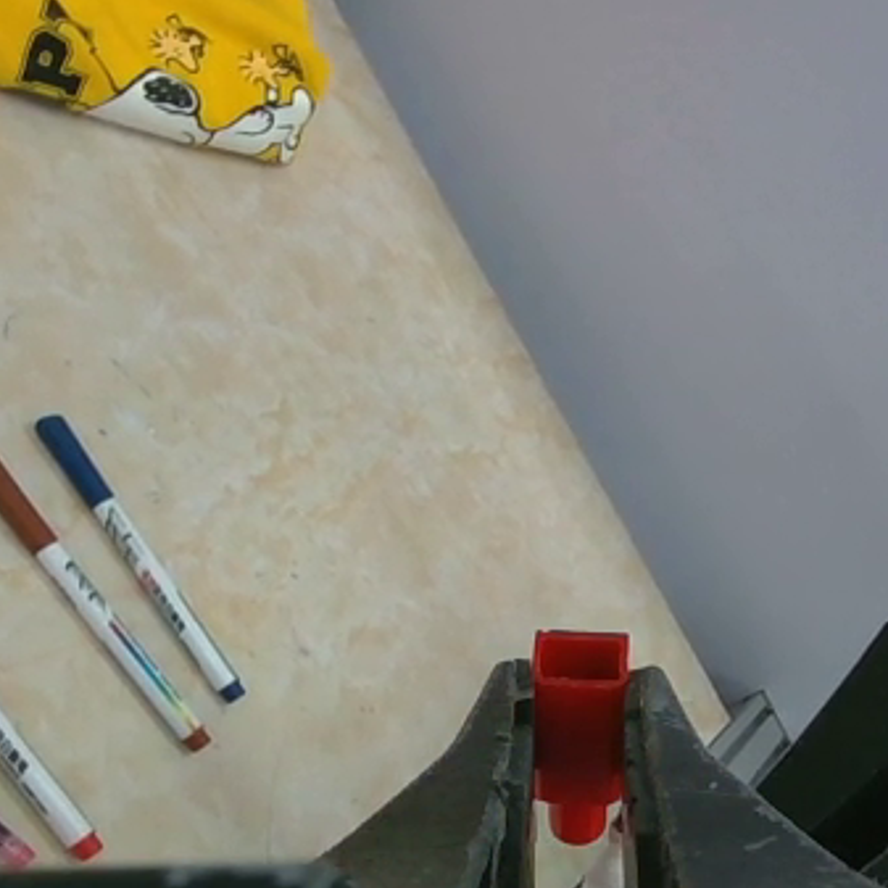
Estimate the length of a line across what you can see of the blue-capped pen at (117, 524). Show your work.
Actual span ≈ 14.0 cm
Edges: (44, 416), (234, 698)
Apparent span = √((234 − 44)² + (698 − 416)²) = 340 px
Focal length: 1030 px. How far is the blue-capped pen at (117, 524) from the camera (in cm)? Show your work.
Depth = focal length × actual span ÷ apparent span = 1030 × 14.0 ÷ 340 = 42.4 cm
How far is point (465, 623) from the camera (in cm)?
59.0
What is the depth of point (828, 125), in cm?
71.5
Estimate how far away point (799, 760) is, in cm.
21.9
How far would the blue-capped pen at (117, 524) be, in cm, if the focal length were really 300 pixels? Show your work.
Depth = focal length × actual span ÷ apparent span = 300 × 14.0 ÷ 340 = 12.4 cm
